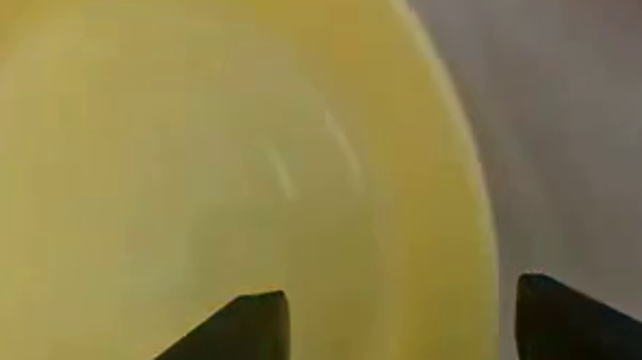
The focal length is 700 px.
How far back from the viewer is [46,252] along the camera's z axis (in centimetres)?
12.9

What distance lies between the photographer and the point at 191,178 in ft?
0.406

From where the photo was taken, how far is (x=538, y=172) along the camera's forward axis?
0.117 m

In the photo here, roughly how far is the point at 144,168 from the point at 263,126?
0.076 feet

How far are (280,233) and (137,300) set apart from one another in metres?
0.029

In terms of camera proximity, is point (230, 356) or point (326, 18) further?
point (326, 18)

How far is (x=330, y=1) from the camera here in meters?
0.102

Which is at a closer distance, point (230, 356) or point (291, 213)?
point (230, 356)

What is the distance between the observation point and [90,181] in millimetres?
127

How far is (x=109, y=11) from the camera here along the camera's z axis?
119 mm

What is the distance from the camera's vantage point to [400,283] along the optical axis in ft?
0.376

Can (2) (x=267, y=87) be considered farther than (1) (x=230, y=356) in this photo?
Yes

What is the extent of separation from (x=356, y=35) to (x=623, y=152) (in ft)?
0.160

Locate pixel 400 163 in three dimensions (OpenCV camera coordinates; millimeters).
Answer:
(12, -3, 110)

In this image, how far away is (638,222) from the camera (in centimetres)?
11.4

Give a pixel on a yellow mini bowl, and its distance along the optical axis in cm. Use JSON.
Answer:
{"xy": [46, 194], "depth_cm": 12.9}

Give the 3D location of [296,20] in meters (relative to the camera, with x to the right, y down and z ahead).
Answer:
(-0.004, -0.025, 0.110)

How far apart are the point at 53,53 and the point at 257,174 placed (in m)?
0.042
